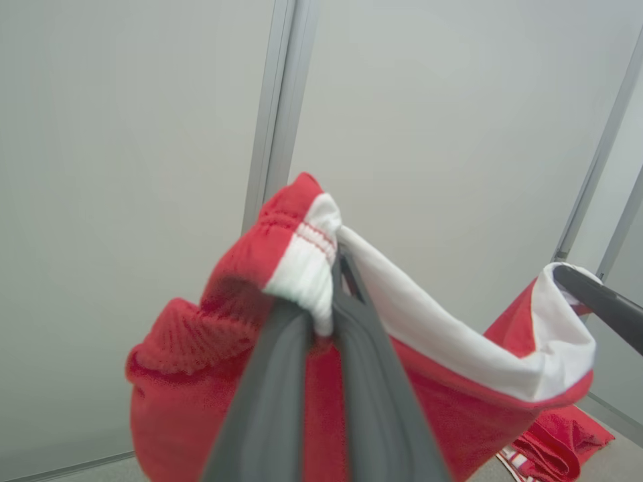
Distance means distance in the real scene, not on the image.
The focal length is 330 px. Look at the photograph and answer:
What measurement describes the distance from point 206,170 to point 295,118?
0.532 feet

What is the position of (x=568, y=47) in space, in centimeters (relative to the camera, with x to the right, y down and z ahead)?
(62.1, -48.7, 77.4)

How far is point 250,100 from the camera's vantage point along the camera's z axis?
0.48 m

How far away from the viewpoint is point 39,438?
0.51 meters

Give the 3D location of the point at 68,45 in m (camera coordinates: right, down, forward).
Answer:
(-0.291, -0.226, 0.366)

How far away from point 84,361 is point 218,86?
460 mm

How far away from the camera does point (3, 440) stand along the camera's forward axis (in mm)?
488

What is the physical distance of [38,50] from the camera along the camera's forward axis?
35.6cm

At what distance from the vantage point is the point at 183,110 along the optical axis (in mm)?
446

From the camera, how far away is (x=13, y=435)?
49.3 cm

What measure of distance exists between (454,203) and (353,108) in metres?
0.36

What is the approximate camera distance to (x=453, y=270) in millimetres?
866

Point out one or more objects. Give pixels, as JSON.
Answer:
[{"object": "garment", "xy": [458, 408]}]

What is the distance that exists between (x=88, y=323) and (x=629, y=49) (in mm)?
1514

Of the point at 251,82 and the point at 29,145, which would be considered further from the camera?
the point at 251,82

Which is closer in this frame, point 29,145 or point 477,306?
point 29,145

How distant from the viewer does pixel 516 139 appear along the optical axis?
801 millimetres

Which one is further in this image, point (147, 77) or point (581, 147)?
point (581, 147)
